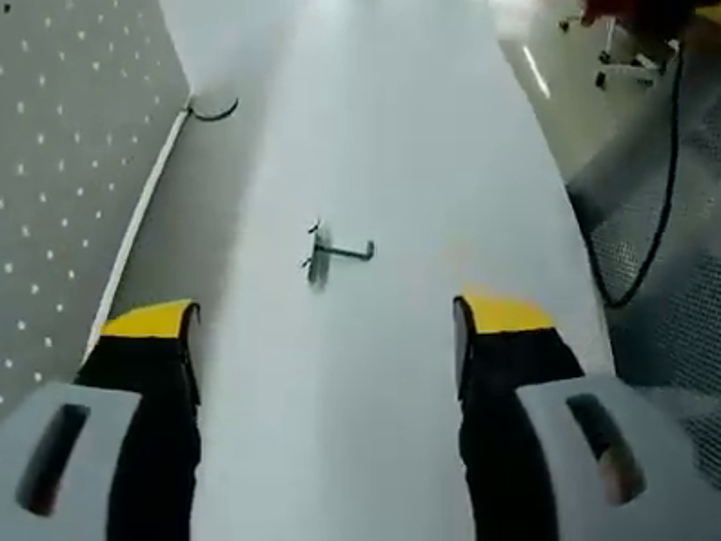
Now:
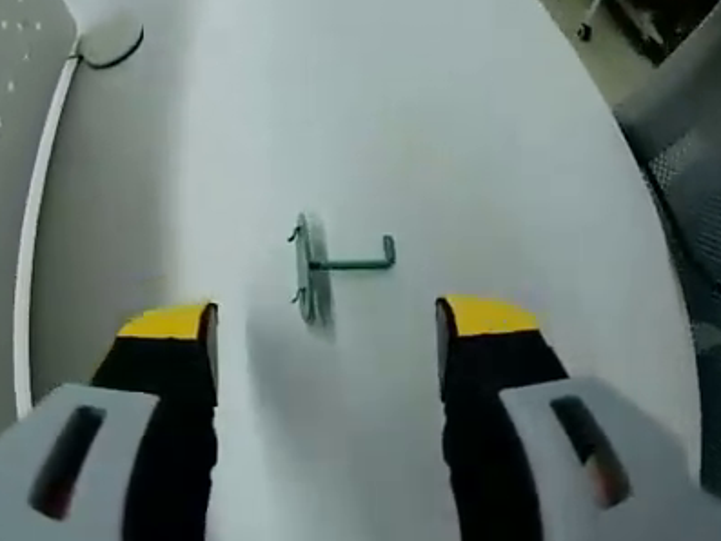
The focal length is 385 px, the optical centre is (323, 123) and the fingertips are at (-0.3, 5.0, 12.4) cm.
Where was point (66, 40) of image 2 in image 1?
[180, 95]
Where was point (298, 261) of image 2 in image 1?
[312, 239]
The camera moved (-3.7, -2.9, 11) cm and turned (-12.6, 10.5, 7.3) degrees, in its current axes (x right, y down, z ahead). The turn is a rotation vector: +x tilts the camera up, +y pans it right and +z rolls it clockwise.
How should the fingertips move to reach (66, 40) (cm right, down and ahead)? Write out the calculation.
In image 1: (180, 95)
Lens distortion: too large to triangulate
Depth ≈ 23.0 cm
Right of the camera ≈ -18.7 cm
Down from the camera ≈ -6.0 cm
Offset = (right, down, depth) − fingertips = (-18.7, -6.0, 23.0) − (-0.3, 5.0, 12.4) = (-18.4, -11.0, 10.6) cm
Between the fingers? no
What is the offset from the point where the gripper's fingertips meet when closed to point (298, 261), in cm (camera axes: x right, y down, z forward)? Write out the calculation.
In image 1: (312, 239)
Lens distortion: small
Corrected for the turn = (312, 239) rotated by (12.6, -10.5, -7.3) degrees = (251, 157)
Parallax in y = 157 − 261 = -104 px
Pixels from centre = 157 − 123 = 34 px
Depth = (focal length × move down − pixels from centre × move ahead) ÷ parallax = (385 × (-2.9) − 34 × 11) ÷ (-104) = (-1116.5 − 374) ÷ (-104) = -1490.5 ÷ (-104) = 14.3 cm
Right of the camera ≈ -1.0 cm
Down from the camera ≈ 5.4 cm
Offset = (right, down, depth) − fingertips = (-1.0, 5.4, 14.3) − (-0.3, 5.0, 12.4) = (-0.7, 0.4, 1.9) cm
Between the fingers? no
